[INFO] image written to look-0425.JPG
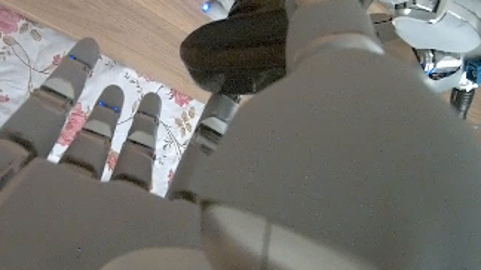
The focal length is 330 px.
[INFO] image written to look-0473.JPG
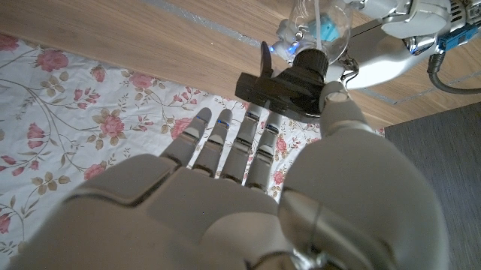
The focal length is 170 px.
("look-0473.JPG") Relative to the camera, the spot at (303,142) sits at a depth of 29 inches.
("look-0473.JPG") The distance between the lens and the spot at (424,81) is 19 inches.
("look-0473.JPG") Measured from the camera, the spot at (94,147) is 18 inches away.
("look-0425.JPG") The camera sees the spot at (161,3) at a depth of 18 inches.
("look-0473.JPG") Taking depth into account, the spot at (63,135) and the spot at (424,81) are 39 inches apart.
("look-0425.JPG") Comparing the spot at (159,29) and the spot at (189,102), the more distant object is the spot at (189,102).
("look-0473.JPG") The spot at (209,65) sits 18 inches from the camera.
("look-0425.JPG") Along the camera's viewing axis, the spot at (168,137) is 26 inches out.
